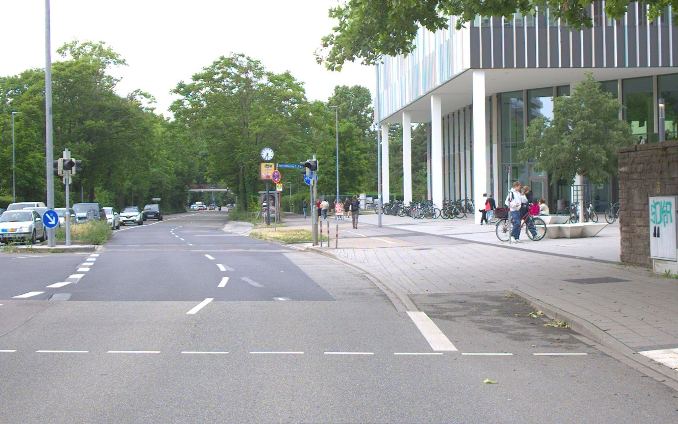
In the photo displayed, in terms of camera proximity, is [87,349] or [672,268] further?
[672,268]

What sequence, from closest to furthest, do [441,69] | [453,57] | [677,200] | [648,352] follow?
[648,352]
[677,200]
[453,57]
[441,69]

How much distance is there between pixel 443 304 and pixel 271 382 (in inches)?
319

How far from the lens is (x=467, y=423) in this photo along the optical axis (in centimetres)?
826

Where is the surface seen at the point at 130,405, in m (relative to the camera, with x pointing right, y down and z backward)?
(-1.52, 1.44, -8.89)

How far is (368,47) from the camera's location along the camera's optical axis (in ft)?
62.9

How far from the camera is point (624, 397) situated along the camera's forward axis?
9.40m

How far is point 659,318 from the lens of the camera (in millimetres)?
14632

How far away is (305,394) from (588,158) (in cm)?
4140

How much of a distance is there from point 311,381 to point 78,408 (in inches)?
86.5

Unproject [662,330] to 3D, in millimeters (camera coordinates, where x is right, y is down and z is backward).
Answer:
(3667, 1367, -13611)

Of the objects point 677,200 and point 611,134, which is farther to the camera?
point 611,134

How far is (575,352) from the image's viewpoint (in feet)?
40.9

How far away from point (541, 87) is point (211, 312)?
61650 millimetres

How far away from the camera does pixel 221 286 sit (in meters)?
22.2

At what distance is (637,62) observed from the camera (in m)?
63.7

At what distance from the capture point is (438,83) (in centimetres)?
7600

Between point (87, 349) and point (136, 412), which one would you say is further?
point (87, 349)

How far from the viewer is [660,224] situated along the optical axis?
22555 mm

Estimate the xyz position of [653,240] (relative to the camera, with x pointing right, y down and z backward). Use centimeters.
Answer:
(599, 62, -2289)

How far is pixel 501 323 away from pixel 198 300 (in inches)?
209

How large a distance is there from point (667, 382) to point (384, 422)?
129 inches

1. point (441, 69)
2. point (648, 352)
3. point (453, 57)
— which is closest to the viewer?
point (648, 352)
